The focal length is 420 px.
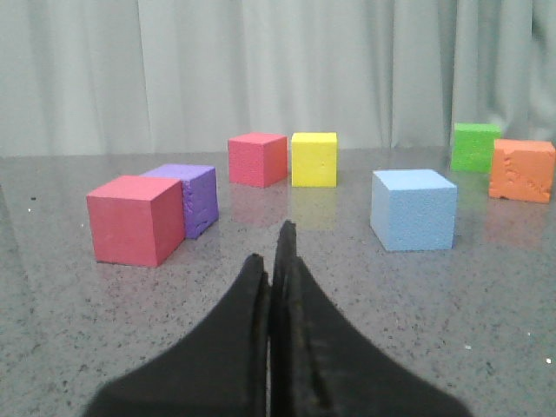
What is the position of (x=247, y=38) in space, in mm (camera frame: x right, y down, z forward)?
(-55, -262, 744)

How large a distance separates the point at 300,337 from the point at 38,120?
845 millimetres

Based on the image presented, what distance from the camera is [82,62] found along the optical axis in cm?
75.2

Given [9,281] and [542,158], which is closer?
[9,281]

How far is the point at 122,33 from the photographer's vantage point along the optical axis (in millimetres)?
739

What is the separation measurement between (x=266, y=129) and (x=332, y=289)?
50.3cm

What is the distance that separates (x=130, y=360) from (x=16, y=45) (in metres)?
0.71

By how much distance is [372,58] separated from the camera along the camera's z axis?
0.75 metres

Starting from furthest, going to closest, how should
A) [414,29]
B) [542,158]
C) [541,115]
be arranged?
1. [541,115]
2. [414,29]
3. [542,158]

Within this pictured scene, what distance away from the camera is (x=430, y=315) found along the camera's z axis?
0.961ft

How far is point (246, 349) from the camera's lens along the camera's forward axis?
6.6 cm

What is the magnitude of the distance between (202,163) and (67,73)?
0.977ft

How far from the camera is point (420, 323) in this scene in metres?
0.28

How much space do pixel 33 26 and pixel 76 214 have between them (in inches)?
17.19

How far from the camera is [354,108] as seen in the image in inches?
30.60

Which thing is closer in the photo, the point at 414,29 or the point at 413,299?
the point at 413,299

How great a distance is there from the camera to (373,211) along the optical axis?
42.6 centimetres

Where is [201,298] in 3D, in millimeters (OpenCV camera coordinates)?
(-58, 82, 319)

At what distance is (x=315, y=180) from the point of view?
571 millimetres

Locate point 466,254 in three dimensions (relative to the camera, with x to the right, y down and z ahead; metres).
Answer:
(0.166, 0.057, 0.379)

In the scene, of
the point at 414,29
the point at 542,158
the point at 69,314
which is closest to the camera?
the point at 69,314

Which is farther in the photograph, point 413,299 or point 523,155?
point 523,155

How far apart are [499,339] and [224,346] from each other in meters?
0.26
